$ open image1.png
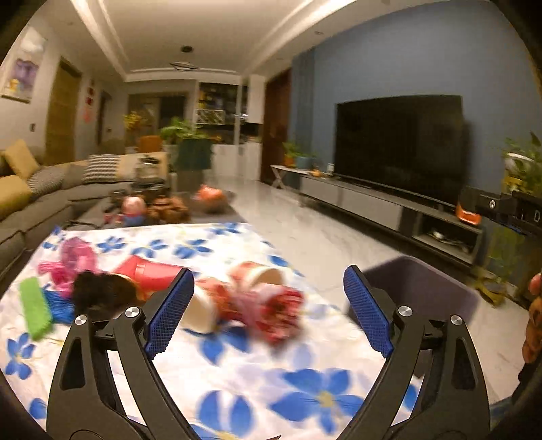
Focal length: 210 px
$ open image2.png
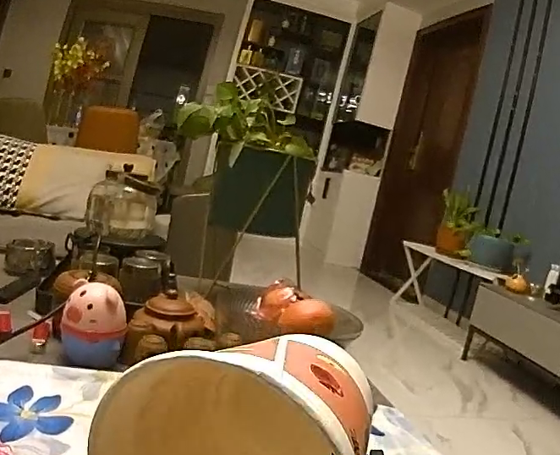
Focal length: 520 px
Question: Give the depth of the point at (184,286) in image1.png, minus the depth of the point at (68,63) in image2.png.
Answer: -10.4 feet.

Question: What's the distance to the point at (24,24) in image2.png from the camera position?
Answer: 14.5 feet.

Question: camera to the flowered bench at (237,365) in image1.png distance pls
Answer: 0.6 feet.

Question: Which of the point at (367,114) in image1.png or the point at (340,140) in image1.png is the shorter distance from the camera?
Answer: The point at (367,114) in image1.png.

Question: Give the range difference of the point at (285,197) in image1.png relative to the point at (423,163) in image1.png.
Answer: 5.5 feet.

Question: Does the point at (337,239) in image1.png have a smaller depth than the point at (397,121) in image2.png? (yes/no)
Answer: Yes.

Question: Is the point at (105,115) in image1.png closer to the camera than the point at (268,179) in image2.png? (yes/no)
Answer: No.

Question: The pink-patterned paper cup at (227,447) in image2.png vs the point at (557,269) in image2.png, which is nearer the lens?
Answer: The pink-patterned paper cup at (227,447) in image2.png.

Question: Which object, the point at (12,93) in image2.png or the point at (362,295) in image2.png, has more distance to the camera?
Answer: The point at (12,93) in image2.png.

